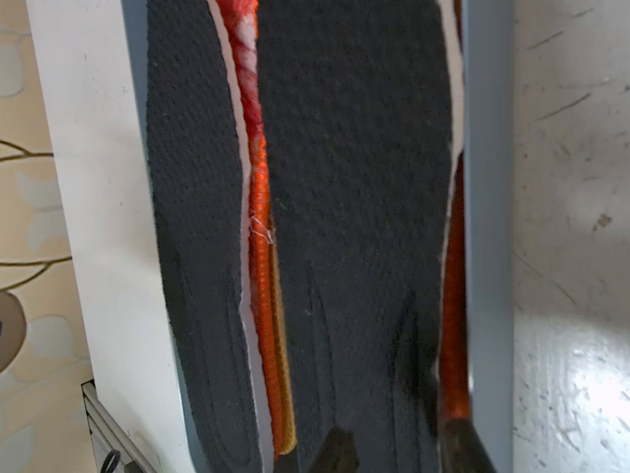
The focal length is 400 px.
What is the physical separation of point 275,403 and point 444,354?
10.6 centimetres

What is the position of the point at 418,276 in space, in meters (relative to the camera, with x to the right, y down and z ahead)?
(0.026, 0.009, 0.095)

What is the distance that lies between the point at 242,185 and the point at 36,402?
69.1cm

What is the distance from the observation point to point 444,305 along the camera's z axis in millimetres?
96

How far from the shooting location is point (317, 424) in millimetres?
140

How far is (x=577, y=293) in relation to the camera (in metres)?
0.10

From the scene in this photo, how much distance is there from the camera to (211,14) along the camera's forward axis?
150 mm

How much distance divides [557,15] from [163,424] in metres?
0.43

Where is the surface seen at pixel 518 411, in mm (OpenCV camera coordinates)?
(67, 54, 122)

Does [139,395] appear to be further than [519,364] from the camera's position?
Yes

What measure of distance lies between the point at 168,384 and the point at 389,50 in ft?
1.14

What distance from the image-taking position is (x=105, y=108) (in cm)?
36.6

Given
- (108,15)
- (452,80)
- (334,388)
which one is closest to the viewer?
(452,80)

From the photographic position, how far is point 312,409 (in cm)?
14.1

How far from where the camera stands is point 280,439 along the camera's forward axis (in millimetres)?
190

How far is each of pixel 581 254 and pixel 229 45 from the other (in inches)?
5.31

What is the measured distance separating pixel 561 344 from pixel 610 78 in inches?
2.76

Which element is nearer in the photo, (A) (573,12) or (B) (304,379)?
(A) (573,12)

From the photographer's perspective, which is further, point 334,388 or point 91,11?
point 91,11

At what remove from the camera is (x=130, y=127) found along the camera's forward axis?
0.33 m

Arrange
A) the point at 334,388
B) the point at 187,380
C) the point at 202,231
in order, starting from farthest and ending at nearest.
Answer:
the point at 187,380 → the point at 202,231 → the point at 334,388

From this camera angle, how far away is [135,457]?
0.51m

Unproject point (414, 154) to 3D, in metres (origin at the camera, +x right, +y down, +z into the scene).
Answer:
(0.024, -0.018, 0.090)
